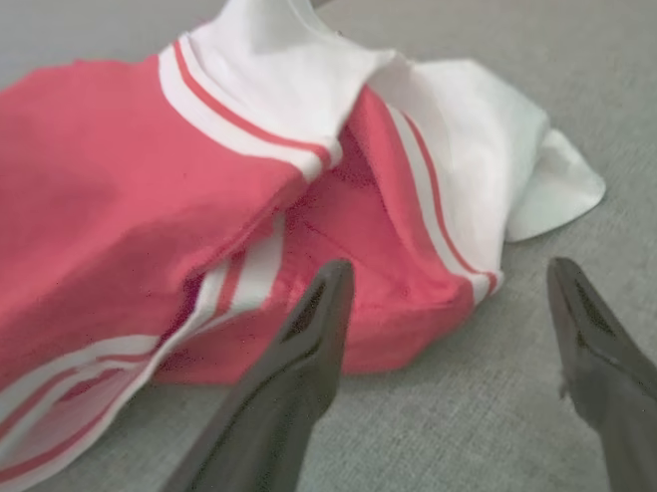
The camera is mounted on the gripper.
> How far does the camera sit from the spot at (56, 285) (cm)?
around 13.6 cm
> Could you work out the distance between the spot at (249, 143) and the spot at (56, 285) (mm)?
around 64 mm
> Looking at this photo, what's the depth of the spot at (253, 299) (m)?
around 0.136 m
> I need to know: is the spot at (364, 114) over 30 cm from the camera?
no
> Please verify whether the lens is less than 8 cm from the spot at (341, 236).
no
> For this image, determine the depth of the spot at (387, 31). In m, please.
around 0.335 m
